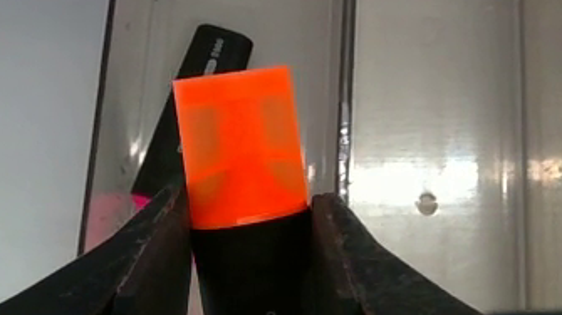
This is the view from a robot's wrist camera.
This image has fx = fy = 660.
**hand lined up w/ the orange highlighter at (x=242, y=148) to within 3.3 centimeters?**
Yes

